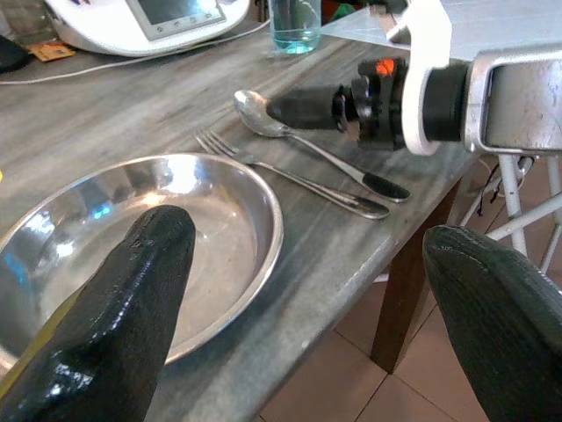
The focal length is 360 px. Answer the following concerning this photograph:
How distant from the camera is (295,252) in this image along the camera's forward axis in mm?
213

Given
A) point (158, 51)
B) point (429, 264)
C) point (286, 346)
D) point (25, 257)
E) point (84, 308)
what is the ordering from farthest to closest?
point (158, 51)
point (25, 257)
point (286, 346)
point (429, 264)
point (84, 308)

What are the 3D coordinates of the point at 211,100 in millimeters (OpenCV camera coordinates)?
(-78, -117, 381)

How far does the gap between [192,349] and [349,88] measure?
0.609ft

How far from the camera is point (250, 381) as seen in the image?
160 millimetres

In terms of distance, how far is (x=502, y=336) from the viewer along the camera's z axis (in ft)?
0.220

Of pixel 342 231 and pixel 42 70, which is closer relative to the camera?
pixel 342 231

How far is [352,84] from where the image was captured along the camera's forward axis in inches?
8.93

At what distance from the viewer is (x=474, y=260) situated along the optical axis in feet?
0.250

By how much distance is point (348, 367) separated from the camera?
853mm

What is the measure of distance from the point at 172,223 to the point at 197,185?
0.527 ft

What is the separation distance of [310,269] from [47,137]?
30.5 centimetres

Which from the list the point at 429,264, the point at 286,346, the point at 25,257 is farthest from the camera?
the point at 25,257

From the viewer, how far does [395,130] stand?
222 millimetres

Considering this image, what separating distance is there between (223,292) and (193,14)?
43.6 cm

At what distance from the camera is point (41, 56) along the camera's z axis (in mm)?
512

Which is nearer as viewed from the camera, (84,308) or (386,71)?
(84,308)

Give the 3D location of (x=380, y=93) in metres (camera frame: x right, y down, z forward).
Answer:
(0.060, -0.071, 0.217)

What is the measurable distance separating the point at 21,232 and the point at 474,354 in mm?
228

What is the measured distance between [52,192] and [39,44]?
0.410 meters

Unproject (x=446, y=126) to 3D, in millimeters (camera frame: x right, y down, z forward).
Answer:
(94, -48, 202)

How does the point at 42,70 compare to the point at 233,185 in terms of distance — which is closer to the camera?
the point at 233,185

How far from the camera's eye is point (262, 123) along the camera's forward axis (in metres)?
0.314
